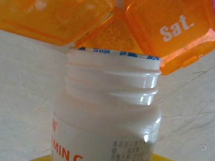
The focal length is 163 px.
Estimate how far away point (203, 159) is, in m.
0.173
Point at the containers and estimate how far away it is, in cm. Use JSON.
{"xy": [109, 37], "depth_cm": 7.2}
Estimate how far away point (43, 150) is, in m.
0.166
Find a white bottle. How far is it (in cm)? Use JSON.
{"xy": [105, 124], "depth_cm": 5.9}
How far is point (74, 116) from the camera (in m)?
0.062
